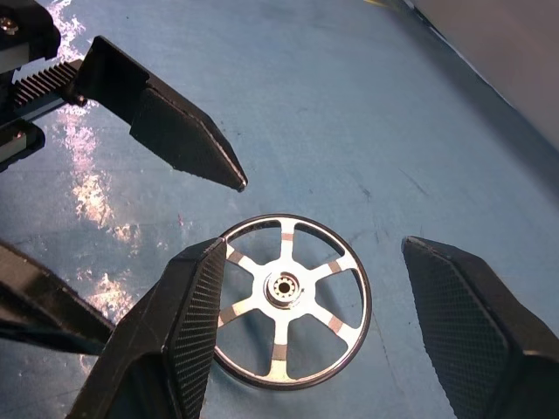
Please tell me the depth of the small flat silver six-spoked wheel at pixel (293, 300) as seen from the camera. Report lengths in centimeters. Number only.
15.4
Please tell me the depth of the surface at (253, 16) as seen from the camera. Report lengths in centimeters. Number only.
38.9
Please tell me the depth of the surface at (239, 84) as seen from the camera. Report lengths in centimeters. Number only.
29.8
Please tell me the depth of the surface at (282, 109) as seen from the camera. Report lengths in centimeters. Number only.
29.8
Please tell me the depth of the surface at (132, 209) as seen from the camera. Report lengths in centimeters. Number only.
18.8
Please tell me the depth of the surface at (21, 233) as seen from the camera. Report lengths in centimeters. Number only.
16.0
